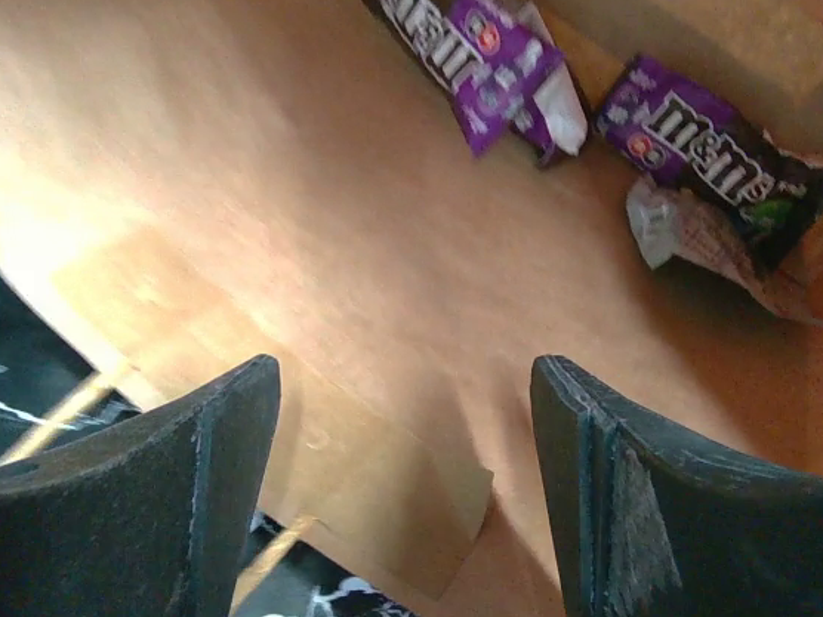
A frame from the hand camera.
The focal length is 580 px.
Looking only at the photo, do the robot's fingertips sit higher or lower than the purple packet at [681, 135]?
Lower
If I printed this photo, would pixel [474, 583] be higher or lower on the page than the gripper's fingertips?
Lower
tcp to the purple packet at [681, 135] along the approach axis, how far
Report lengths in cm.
16.4 cm
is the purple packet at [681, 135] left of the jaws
No
